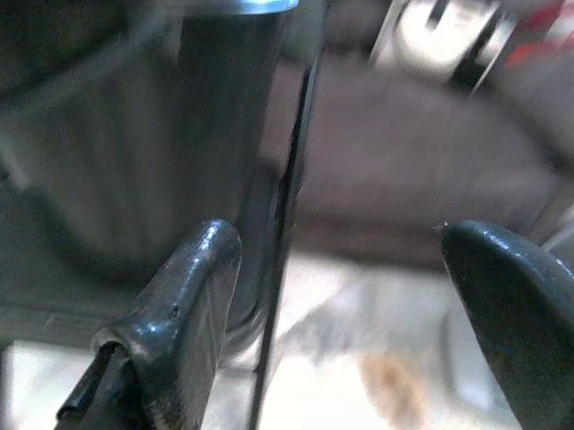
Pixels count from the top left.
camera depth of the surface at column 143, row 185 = 290 mm.
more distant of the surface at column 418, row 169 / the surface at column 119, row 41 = The surface at column 418, row 169.
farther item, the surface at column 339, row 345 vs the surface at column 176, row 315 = The surface at column 339, row 345.
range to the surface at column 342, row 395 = 771 mm.
